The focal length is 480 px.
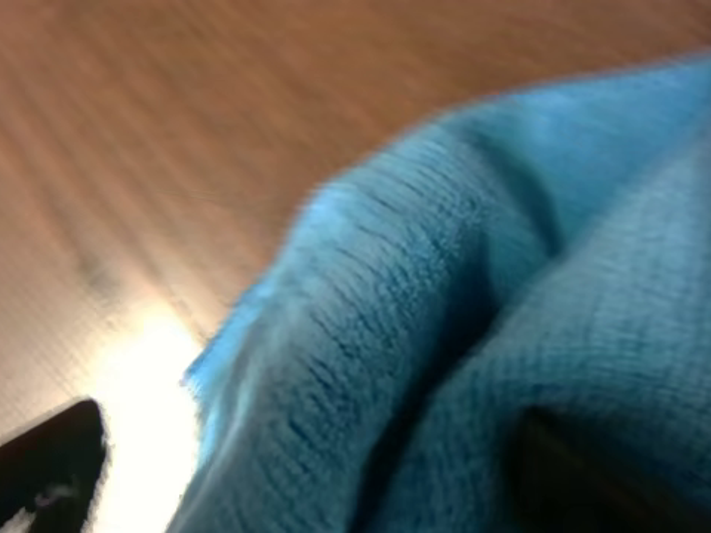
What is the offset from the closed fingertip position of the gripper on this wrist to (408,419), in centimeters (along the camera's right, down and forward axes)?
(2.1, -0.3, 0.4)

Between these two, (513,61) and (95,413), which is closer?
(95,413)

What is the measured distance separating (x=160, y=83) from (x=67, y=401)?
0.120 metres

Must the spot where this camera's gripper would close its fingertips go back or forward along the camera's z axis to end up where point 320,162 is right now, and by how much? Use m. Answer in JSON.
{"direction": "forward", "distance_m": 0.061}

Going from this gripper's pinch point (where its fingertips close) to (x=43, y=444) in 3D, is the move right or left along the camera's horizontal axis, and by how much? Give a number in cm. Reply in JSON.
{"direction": "left", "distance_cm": 3.7}

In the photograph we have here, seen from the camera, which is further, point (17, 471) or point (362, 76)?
point (362, 76)

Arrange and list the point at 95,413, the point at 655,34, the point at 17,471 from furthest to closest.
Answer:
the point at 655,34
the point at 95,413
the point at 17,471

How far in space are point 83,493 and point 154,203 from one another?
104 millimetres

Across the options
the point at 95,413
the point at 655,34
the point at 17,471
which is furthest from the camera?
the point at 655,34

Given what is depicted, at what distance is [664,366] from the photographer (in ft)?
0.285

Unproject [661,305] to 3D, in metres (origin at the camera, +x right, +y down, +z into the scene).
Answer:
(0.055, 0.007, 0.094)

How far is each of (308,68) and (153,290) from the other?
9.2 cm

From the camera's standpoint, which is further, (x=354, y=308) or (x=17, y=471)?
(x=354, y=308)

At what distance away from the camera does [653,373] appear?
0.087 meters

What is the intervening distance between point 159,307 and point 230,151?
5.9 cm

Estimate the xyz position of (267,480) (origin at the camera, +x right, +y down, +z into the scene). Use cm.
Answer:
(-1.5, 3.7, 8.1)

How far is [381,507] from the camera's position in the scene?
0.090 metres

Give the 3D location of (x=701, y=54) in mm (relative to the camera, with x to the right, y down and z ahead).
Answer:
(97, -60, 146)

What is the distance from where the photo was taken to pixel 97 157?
0.163 meters

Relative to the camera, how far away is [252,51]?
0.518 ft

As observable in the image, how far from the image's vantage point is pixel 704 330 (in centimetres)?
9.0

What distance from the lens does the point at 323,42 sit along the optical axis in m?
0.156

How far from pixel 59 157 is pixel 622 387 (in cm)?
18.3

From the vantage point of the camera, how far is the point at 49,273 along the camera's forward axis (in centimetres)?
16.5

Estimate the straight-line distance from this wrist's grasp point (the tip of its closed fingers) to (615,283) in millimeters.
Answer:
68

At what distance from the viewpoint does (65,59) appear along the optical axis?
0.165m

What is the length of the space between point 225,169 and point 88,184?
0.173 feet
